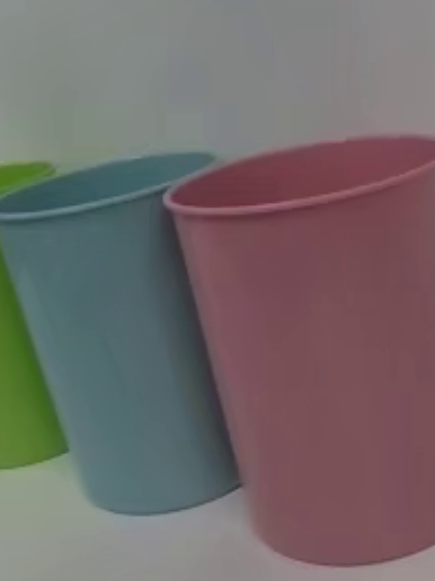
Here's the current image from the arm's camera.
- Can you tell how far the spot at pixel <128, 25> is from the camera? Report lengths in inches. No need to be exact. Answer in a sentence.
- Looking through the camera, the spot at pixel <128, 25> is about 27in away.
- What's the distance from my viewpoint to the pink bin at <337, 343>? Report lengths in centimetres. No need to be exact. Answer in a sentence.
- The depth of the pink bin at <337, 343> is 46cm.
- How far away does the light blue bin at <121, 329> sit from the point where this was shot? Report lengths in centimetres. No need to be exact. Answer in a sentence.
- The z-distance from the camera to the light blue bin at <121, 329> is 56cm.
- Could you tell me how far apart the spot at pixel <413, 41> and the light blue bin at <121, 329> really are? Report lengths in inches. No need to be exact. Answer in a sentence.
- The spot at pixel <413, 41> and the light blue bin at <121, 329> are 10in apart.
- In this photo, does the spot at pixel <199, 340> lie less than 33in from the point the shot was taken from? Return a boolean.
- true
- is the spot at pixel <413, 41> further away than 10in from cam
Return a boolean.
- true
